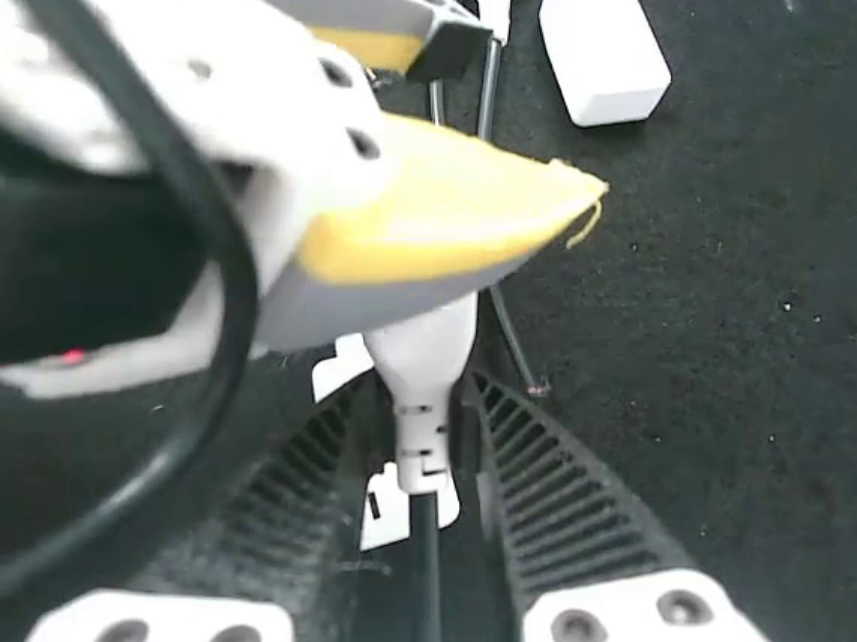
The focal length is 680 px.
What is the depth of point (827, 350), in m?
0.22
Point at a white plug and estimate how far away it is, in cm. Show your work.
Pixel: (611, 72)
Edge pixels: (551, 63), (650, 28)
Span in the image = sqrt((650 - 551)**2 + (63 - 28)**2) = 105 px
Actual span ~ 3.3 cm
Depth = focal length * actual span / span in the image = 680 * 3.3 / 105 = 21.4 cm
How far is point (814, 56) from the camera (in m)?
0.26
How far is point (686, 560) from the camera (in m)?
0.08
